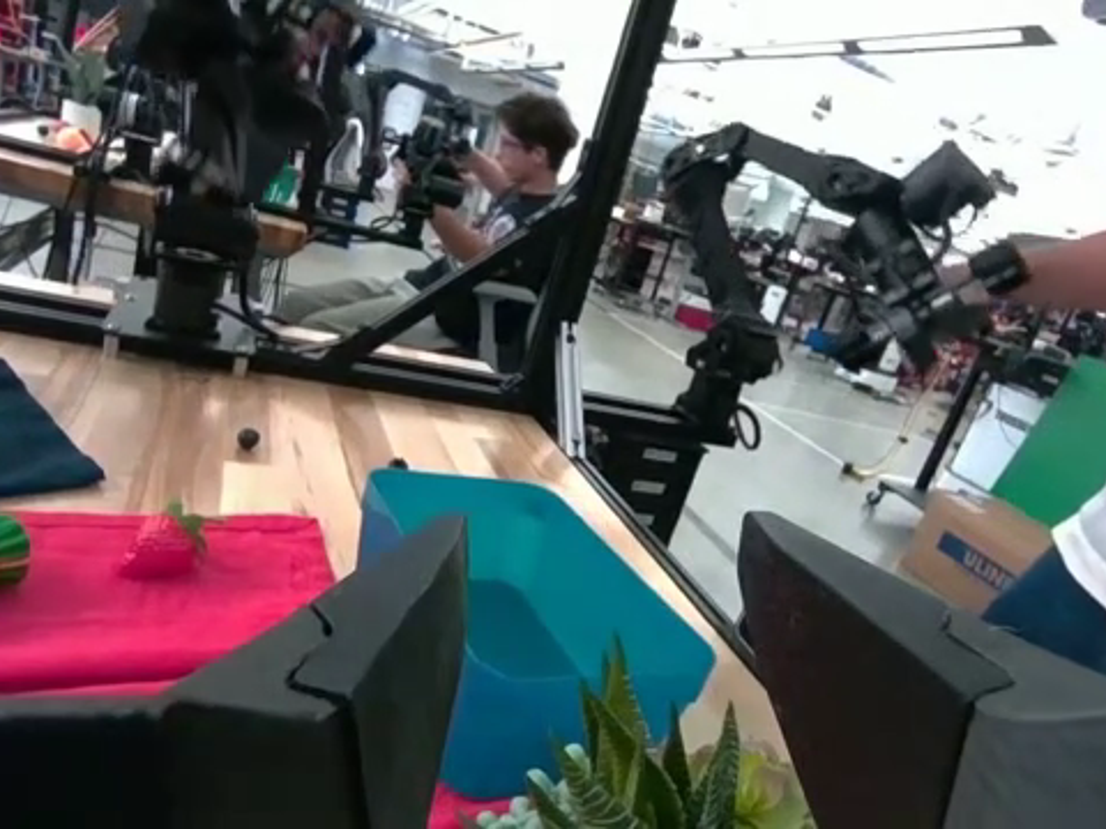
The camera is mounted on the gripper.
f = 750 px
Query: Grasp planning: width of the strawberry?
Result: 0.033 meters.
